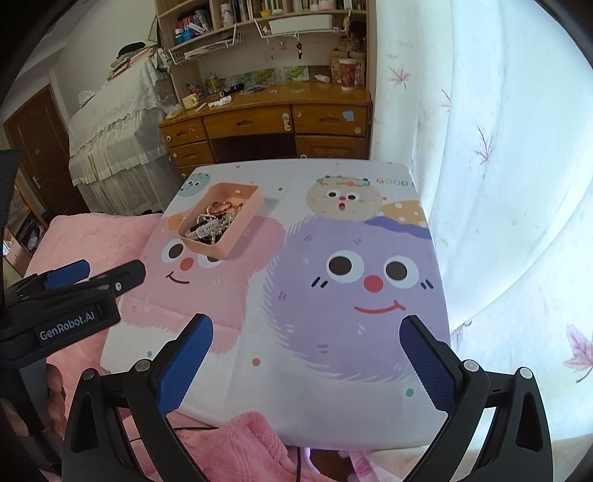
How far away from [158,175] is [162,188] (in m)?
0.106

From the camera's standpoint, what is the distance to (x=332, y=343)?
0.326m

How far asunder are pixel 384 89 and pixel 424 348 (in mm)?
659

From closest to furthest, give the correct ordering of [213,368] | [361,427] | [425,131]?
1. [361,427]
2. [213,368]
3. [425,131]

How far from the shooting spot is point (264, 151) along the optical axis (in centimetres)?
111.8

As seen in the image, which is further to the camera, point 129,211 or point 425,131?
point 129,211

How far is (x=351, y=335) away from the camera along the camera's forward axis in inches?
13.04

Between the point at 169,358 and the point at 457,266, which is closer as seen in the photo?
the point at 169,358

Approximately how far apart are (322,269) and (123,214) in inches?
79.21

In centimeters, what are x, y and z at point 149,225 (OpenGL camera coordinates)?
(-60.6, 11.8, -72.9)

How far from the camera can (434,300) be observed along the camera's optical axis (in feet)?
1.142

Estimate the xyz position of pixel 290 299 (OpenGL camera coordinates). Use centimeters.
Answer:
(-2.7, -7.2, -37.5)

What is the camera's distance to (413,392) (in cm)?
26.7

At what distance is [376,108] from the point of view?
550mm

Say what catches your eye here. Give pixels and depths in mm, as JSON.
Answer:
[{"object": "jewelry", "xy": [212, 222], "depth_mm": 429}]

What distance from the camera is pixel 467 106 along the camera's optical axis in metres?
0.201

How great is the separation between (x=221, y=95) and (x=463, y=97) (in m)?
1.374

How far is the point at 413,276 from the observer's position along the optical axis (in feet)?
1.245
